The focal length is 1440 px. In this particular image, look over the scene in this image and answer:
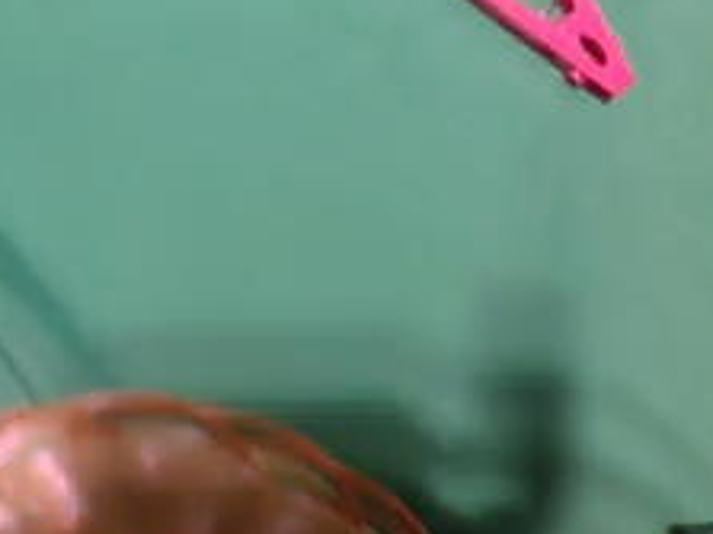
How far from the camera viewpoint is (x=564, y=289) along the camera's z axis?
1.447 feet

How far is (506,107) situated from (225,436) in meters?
0.127

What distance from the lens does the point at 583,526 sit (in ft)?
1.473

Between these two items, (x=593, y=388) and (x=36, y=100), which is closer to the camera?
(x=36, y=100)

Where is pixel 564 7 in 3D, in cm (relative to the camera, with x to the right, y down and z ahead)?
(6.0, -7.6, 43.4)

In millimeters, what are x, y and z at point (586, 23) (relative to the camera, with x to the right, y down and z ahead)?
(66, -71, 431)

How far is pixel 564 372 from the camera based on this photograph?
1.455 feet

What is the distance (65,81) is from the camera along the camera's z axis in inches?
16.20

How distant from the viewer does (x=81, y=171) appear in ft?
1.359

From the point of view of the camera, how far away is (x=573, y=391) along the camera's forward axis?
17.50 inches

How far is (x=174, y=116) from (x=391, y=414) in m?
0.109

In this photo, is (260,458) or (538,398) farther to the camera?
(538,398)

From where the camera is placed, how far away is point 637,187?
442 mm

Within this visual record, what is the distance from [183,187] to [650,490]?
0.548 feet

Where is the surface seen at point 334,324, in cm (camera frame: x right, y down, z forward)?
(-0.7, 1.7, 43.1)

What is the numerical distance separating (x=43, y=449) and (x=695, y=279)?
199 millimetres

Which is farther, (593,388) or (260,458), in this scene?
(593,388)

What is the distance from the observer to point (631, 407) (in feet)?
1.469

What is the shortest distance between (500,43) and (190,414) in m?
0.141

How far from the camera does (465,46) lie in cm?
43.0

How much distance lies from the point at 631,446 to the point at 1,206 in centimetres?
20.1
